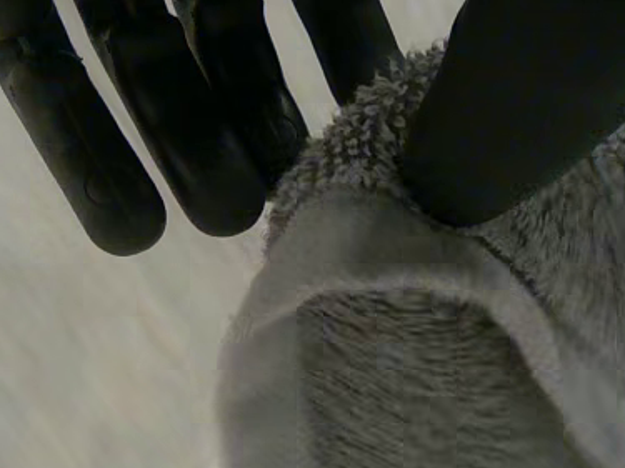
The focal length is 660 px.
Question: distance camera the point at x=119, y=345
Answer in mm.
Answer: 620mm.

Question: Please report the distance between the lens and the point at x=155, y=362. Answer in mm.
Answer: Looks like 632mm.

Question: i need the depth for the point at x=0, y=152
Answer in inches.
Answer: Roughly 23in from the viewpoint.

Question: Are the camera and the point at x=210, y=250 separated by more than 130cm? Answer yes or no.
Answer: No.

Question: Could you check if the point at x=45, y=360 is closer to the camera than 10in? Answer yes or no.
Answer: No.

